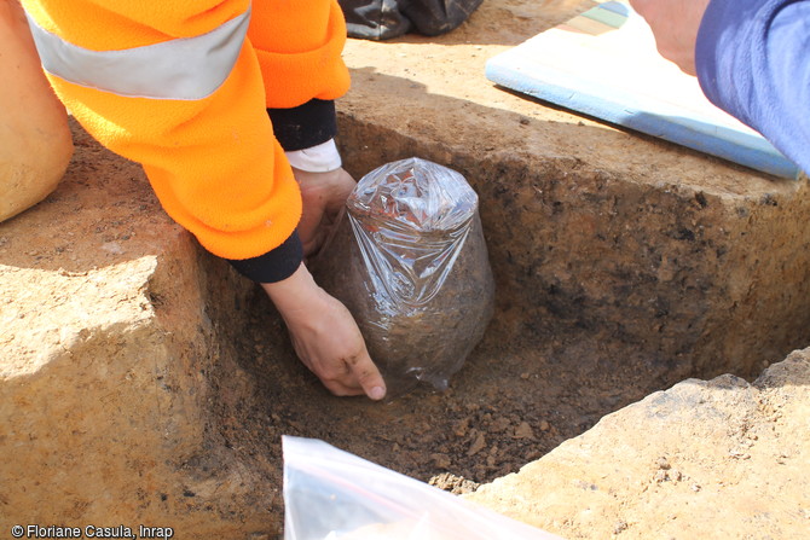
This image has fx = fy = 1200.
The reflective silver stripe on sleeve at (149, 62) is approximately 47 mm in width.
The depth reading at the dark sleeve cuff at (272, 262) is 1187 mm.
